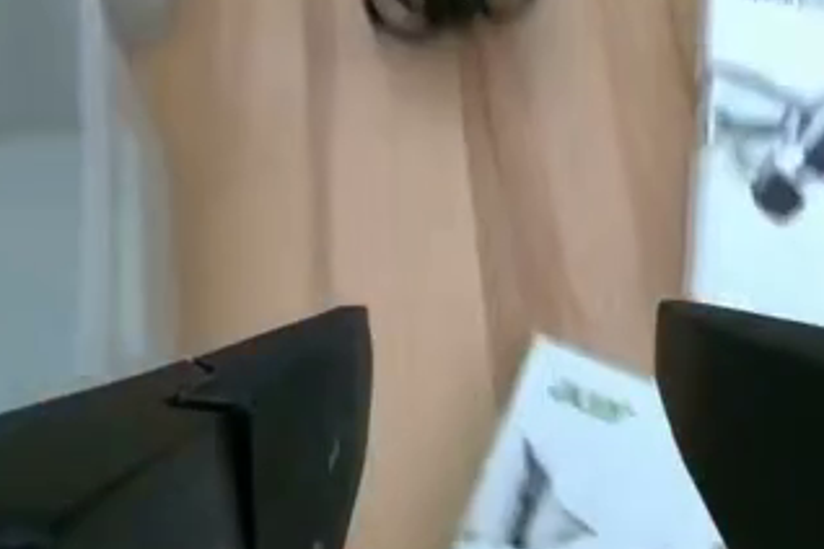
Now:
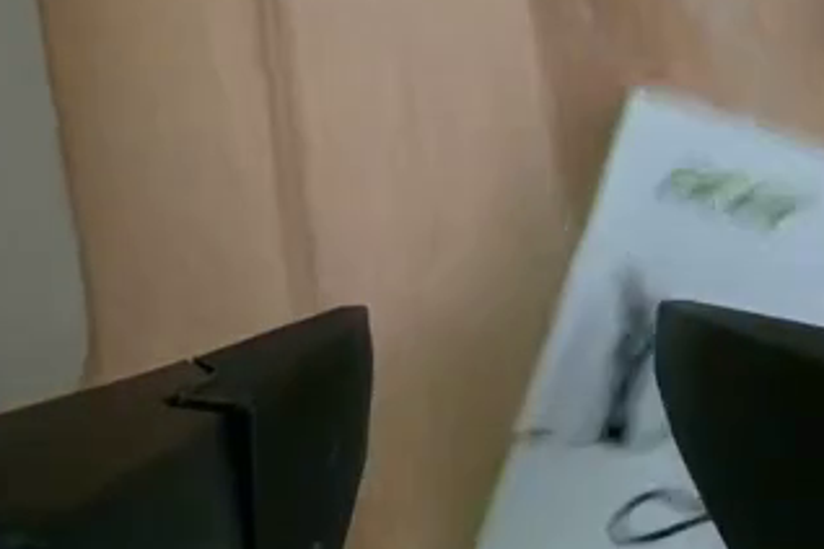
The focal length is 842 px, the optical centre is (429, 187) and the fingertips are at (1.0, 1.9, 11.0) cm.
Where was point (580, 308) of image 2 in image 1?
[500, 463]
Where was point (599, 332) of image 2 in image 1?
[511, 479]
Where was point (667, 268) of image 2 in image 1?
[551, 442]
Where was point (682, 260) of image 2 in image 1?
[561, 439]
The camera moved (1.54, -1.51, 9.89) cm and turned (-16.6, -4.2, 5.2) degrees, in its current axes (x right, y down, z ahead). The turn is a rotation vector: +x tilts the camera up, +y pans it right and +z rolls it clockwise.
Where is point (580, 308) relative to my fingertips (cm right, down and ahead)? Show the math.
Same point in image 1: (500, 463)
Lens distortion: small
Without the rotation = (500, 463) rotated by (16.6, 4.2, -5.2) degrees = (571, 201)
Disparity in y = 201 - 308 = -107 px
Pixels from centre = 201 - 187 = 14 px
Depth = (focal length · move down - pixels from centre · move ahead) / disparity = (842 · (-1.51) - 14 · 9.89) / (-107) = (-1271.42 - 138.46) / (-107) = -1409.88 / (-107) = 13.2 cm
Right of the camera = (x - centre x) · depth / focal length = (580 - 429) · 13.2 / 842 = 2.4 cm
Down from the camera = (y - centre y) · depth / focal length = (308 - 187) · 13.2 / 842 = 1.9 cm
From the fingertips = (right, down, depth) - fingertips = (2.4, 1.9, 13.2) - (1.0, 1.9, 11.0) = (1.4, 0.0, 2.2) cm
Would the fingertips close on that exact spot? no
